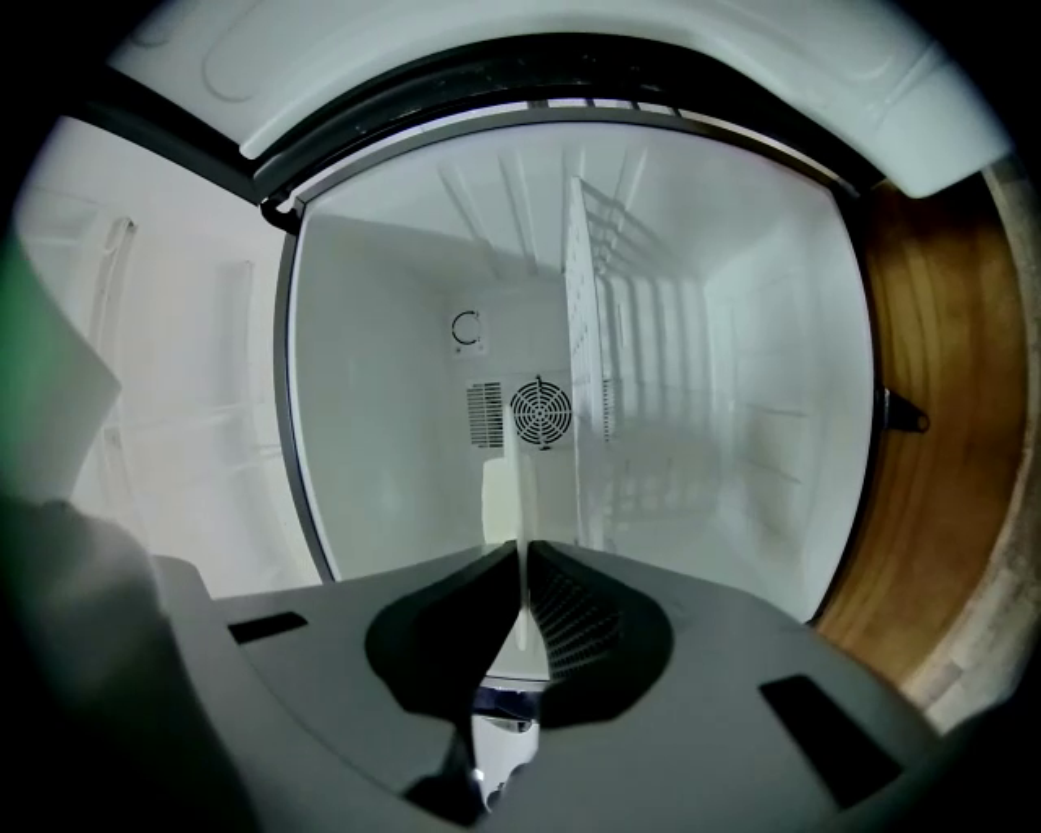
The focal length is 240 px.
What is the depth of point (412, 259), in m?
0.24
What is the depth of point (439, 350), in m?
0.34
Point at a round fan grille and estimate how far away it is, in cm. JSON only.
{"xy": [537, 412], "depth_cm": 34.1}
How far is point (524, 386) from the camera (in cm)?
34.2
